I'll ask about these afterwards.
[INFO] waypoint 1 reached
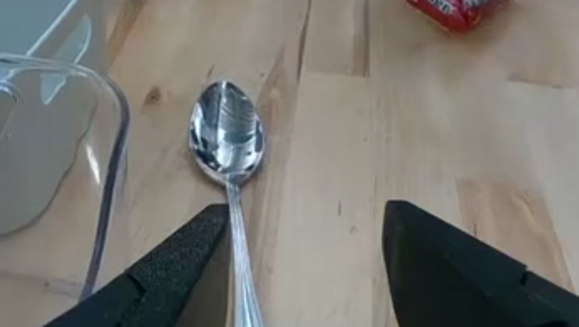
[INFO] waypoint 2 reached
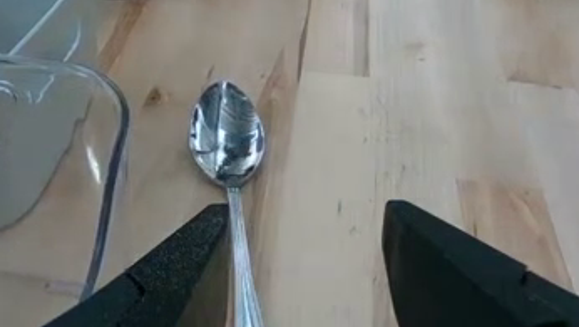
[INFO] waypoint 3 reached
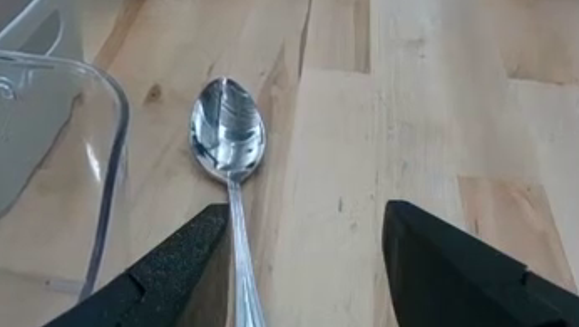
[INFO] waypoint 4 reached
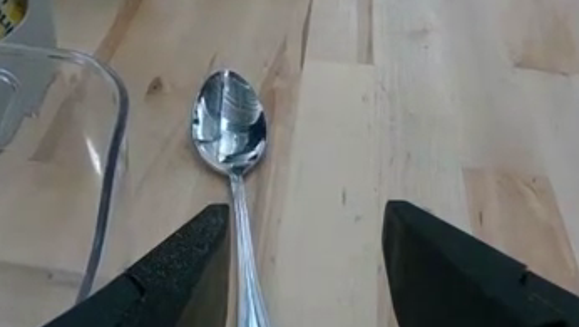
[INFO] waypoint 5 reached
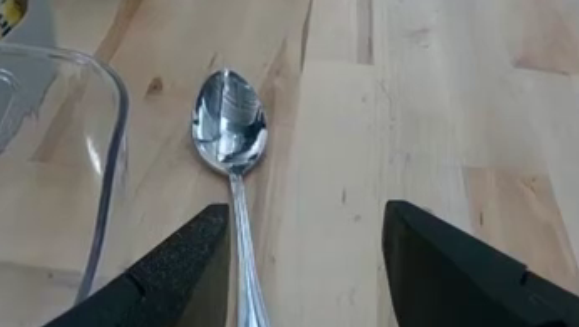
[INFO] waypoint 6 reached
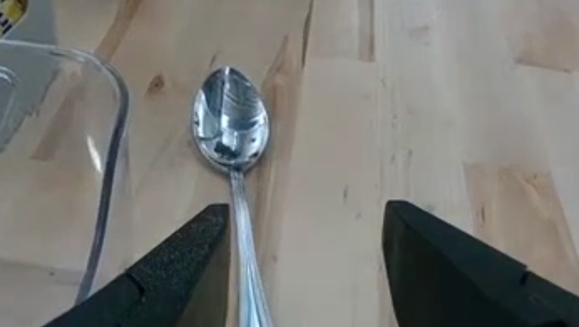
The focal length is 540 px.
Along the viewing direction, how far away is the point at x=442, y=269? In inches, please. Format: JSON {"estimate_in": 3}
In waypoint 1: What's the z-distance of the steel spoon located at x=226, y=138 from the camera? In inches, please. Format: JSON {"estimate_in": 11}
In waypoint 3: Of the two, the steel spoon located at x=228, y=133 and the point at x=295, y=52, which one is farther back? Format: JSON {"estimate": "point at x=295, y=52"}
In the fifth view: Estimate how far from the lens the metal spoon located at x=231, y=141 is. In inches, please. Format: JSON {"estimate_in": 10}
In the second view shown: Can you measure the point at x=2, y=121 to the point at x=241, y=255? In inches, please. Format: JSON {"estimate_in": 4}
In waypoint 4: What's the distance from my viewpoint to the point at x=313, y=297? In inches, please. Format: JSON {"estimate_in": 9}
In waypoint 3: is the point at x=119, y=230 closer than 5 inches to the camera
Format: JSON {"estimate": false}
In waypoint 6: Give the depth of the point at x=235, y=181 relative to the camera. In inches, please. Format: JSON {"estimate_in": 10}
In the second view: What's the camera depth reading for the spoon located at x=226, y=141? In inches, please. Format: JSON {"estimate_in": 11}
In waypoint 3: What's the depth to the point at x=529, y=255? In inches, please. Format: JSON {"estimate_in": 10}
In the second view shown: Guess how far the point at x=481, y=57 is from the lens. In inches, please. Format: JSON {"estimate_in": 14}
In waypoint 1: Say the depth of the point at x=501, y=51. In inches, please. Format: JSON {"estimate_in": 15}
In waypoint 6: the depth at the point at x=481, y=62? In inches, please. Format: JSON {"estimate_in": 13}
